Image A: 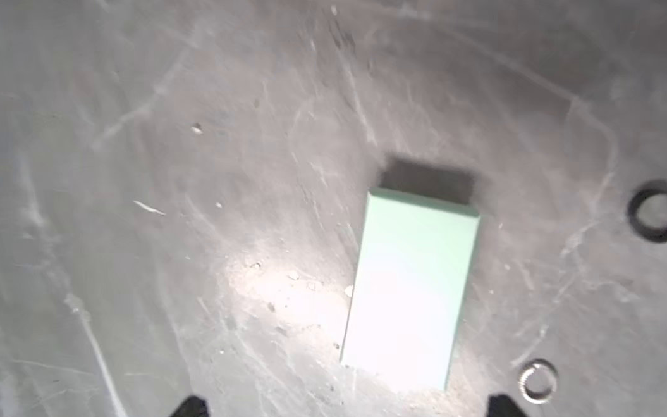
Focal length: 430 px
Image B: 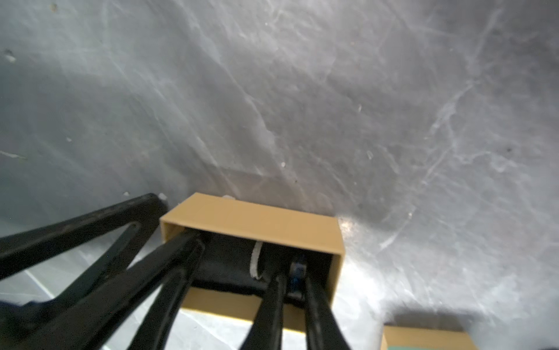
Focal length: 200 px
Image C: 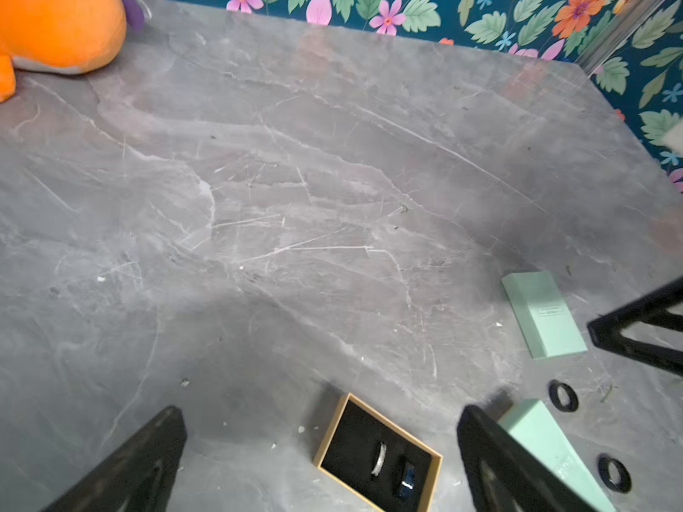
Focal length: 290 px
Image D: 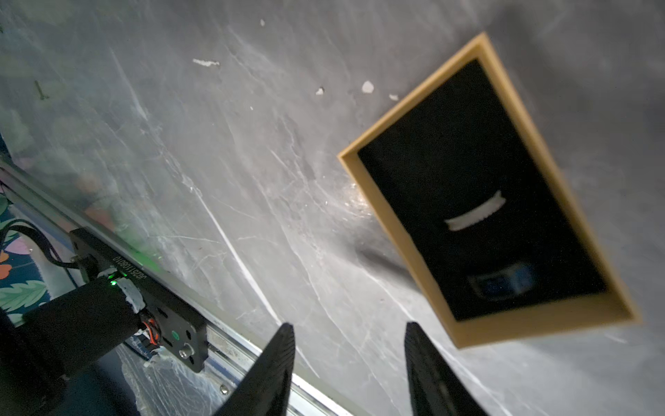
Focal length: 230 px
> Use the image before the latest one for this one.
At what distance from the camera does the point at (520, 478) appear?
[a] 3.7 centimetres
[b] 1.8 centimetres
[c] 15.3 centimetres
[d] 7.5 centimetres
[d]
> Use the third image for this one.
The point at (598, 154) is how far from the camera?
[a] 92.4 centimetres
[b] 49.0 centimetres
[b]
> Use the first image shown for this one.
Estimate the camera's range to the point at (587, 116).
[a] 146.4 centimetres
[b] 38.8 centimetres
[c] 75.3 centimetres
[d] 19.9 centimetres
[d]
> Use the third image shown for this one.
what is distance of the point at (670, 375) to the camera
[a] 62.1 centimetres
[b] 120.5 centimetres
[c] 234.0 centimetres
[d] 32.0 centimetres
[d]
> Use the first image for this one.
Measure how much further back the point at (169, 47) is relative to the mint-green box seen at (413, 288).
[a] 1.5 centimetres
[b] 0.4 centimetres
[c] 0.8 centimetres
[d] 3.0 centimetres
[d]
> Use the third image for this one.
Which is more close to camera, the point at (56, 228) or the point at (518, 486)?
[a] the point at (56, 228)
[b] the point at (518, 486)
[b]
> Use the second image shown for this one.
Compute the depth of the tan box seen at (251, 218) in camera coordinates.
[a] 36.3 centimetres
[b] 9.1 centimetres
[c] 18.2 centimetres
[b]
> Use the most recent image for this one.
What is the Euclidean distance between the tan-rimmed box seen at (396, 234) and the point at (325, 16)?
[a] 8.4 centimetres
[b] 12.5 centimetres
[a]
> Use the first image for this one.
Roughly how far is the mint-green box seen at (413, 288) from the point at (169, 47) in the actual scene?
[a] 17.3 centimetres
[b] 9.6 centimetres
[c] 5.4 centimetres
[a]
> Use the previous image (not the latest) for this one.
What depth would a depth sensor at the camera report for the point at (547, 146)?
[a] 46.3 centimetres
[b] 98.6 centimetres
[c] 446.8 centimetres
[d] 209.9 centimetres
[a]
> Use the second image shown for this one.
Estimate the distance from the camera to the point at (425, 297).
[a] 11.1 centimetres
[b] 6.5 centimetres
[a]
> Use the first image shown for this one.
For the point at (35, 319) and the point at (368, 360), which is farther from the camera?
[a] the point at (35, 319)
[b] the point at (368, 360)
[a]
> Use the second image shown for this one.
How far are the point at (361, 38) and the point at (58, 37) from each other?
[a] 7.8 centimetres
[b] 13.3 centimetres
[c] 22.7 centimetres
[b]
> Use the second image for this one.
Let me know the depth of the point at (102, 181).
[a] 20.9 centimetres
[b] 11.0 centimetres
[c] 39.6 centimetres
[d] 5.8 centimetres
[b]
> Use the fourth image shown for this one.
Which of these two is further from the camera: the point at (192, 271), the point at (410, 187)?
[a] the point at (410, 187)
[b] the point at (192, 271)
[b]
